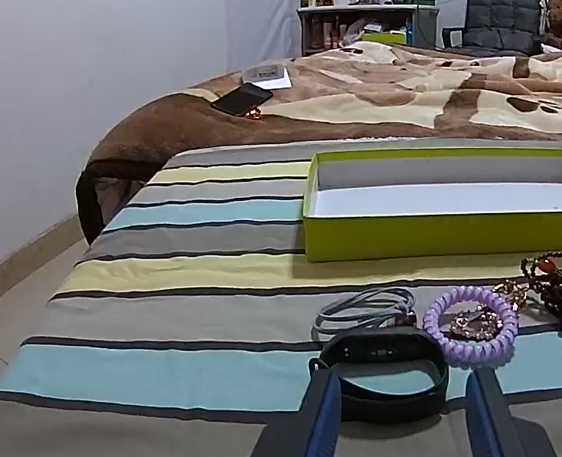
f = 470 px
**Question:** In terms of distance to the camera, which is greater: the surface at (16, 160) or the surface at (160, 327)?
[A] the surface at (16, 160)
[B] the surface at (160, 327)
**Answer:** A

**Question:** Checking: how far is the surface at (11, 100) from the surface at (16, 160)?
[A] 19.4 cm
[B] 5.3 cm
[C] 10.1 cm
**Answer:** A

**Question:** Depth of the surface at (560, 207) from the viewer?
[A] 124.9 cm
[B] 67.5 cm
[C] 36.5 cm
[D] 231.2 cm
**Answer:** C

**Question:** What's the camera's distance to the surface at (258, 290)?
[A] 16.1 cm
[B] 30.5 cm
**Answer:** B

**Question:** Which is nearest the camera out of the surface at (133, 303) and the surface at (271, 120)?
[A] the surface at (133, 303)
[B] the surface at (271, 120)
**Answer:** A

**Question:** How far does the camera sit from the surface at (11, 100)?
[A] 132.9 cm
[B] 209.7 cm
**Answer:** A

